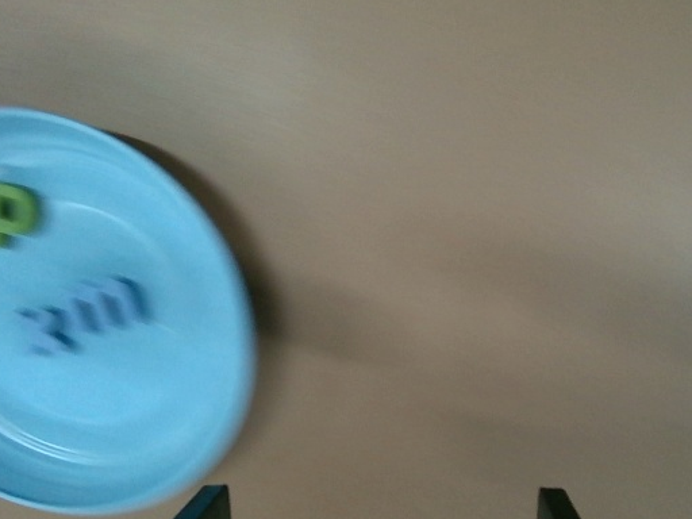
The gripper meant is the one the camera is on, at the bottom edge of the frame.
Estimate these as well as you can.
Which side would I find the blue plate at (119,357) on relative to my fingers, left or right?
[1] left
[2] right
[1]
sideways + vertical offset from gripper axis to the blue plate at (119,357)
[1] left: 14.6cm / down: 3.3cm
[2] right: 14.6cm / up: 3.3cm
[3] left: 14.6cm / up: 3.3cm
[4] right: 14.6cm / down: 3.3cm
[3]
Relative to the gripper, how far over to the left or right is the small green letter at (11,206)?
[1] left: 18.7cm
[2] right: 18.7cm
[1]
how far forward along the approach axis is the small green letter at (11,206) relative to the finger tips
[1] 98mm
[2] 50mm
[1]
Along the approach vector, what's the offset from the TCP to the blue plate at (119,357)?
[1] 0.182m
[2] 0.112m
[2]
